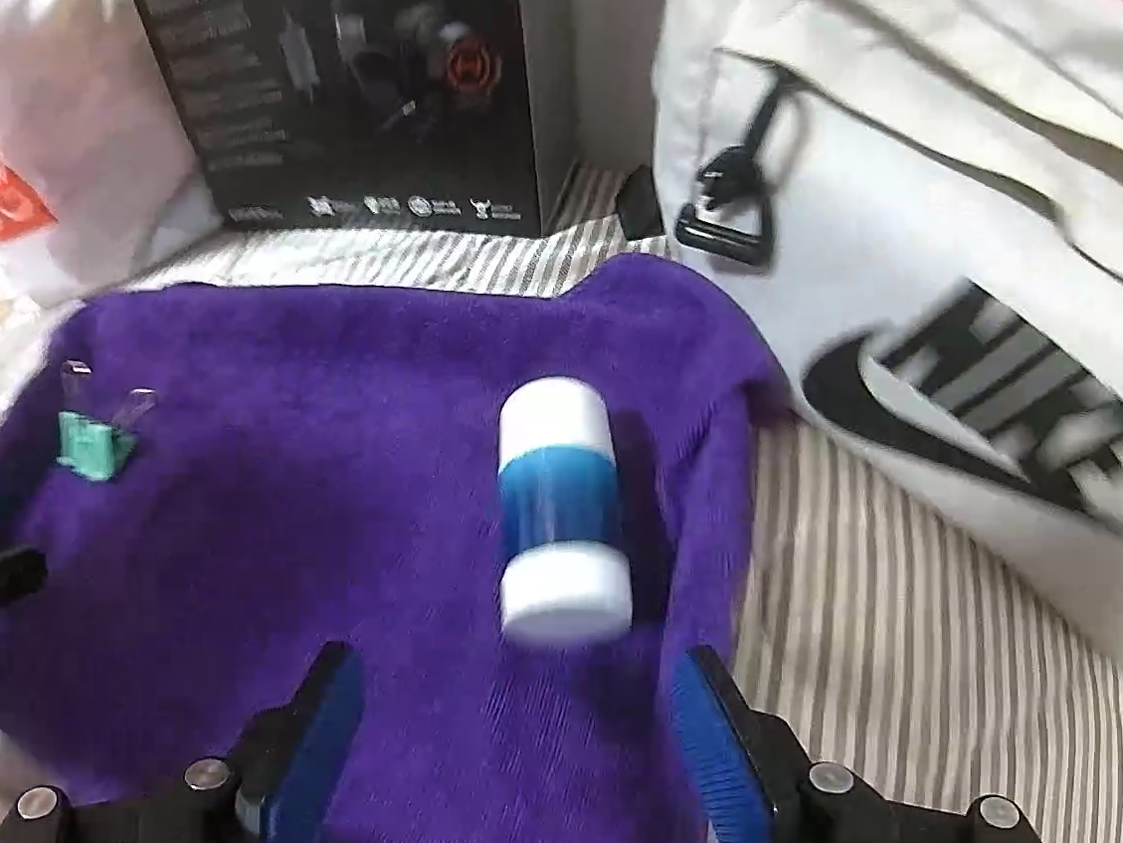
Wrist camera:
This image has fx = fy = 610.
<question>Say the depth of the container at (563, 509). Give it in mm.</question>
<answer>166 mm</answer>
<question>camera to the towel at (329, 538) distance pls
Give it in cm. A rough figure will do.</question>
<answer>21 cm</answer>
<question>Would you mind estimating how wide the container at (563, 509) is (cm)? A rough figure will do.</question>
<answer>3 cm</answer>
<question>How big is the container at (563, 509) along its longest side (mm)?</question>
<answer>82 mm</answer>
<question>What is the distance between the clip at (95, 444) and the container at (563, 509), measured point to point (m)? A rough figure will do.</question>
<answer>0.21 m</answer>
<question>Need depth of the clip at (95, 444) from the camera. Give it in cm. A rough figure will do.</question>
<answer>23 cm</answer>
